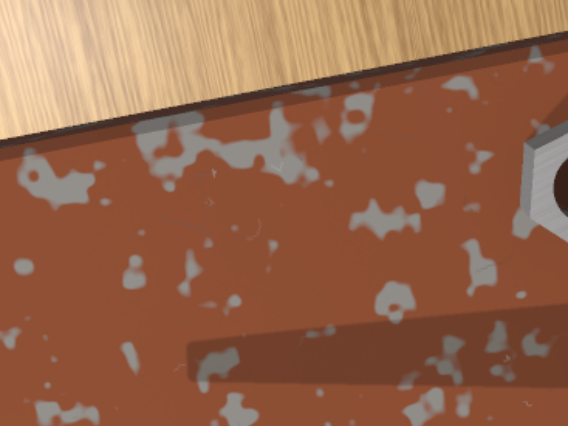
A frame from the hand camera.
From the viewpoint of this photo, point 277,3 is 1.011 meters away.
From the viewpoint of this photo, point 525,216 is 0.164 meters away.
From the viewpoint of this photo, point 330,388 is 0.172 meters away.
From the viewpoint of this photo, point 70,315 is 0.173 meters away.
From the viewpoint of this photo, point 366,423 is 0.173 meters away.
